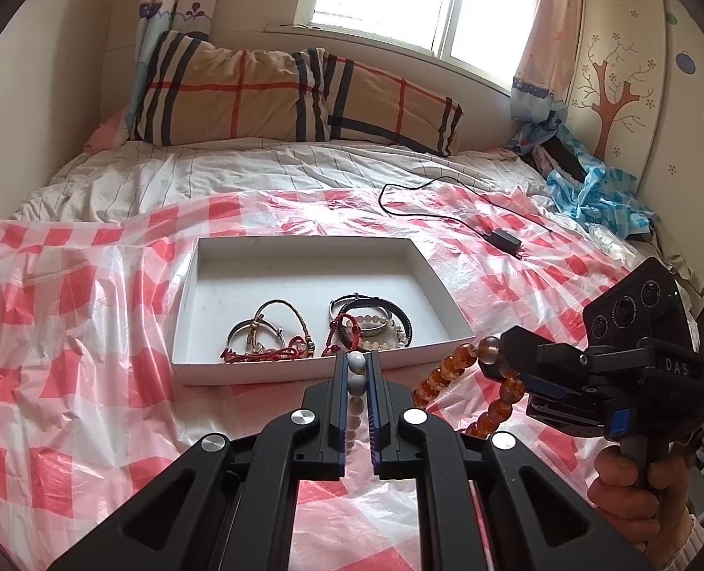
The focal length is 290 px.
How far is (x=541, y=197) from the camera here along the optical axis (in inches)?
36.39

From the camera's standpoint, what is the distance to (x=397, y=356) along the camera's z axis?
0.258 m

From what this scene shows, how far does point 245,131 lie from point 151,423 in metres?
0.817

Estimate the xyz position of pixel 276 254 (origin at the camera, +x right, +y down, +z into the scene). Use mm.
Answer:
(-96, -39, 358)

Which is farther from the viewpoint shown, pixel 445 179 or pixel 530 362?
pixel 445 179

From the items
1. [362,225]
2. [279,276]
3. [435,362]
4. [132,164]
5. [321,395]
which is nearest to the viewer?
[321,395]

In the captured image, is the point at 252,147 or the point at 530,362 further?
the point at 252,147

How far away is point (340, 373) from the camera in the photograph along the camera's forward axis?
102 millimetres

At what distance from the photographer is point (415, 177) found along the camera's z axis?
74.0 centimetres

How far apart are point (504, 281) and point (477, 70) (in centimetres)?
134.7

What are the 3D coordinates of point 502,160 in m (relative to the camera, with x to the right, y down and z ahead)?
(0.680, -0.566, 1.098)

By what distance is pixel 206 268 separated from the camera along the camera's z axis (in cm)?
32.5

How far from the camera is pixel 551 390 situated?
0.104m

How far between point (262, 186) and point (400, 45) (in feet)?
3.160

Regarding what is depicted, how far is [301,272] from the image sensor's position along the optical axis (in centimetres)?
35.4

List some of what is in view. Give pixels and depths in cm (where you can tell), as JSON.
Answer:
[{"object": "amber bead bracelet", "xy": [453, 362]}, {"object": "thin gold-toned bangle", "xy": [284, 310]}, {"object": "black band", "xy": [378, 303]}, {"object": "red cord bracelet", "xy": [259, 354]}, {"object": "shallow white box", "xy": [306, 253], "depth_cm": 37.0}, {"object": "pink-and-white checked sheet", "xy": [86, 404]}]

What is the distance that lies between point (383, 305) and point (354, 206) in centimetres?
29.9

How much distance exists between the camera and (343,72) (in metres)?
0.801
